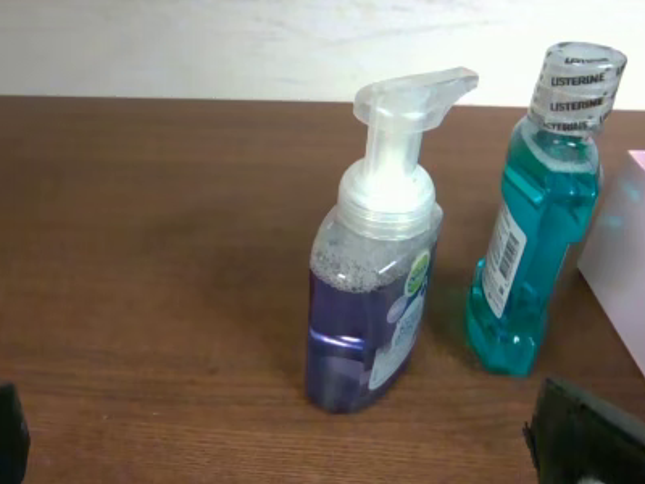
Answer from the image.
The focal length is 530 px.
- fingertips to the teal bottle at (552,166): 192 millimeters
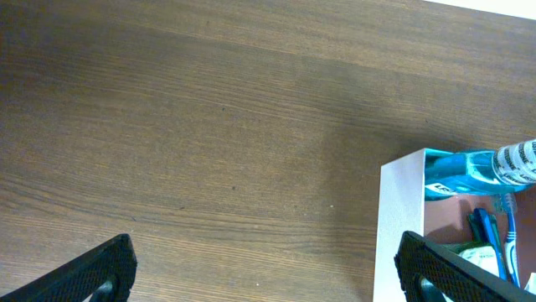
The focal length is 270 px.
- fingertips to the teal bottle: 226 millimeters
